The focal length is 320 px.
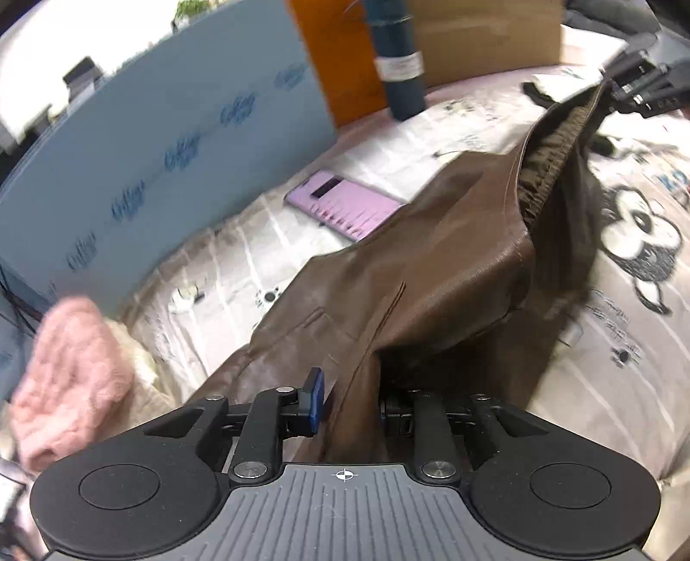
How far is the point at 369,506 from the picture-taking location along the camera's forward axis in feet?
0.164

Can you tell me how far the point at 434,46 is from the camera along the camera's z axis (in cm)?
43.5

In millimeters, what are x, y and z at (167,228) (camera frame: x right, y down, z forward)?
(-226, -84, 353)

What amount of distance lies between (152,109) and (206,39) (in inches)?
3.98

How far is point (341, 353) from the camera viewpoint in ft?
0.842

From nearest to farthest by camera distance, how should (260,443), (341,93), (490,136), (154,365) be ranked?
(260,443), (154,365), (490,136), (341,93)

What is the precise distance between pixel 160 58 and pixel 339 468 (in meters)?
0.388

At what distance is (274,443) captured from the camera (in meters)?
0.069

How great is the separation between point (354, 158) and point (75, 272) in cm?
39.9

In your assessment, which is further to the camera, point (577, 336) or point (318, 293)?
point (318, 293)

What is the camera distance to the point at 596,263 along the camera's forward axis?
0.237 m

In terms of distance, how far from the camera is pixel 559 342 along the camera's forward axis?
211 millimetres

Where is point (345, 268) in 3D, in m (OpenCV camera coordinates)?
(-0.002, -0.026, 0.298)

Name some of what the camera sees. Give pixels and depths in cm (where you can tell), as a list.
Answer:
- brown leather vest [431, 281]
- printed bedsheet [625, 302]
- purple phone [345, 207]: 35.3 cm

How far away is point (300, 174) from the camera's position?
1.418 feet

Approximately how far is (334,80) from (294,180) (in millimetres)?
181

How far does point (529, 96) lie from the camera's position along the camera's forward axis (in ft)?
1.347

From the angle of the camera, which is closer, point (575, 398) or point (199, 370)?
point (575, 398)
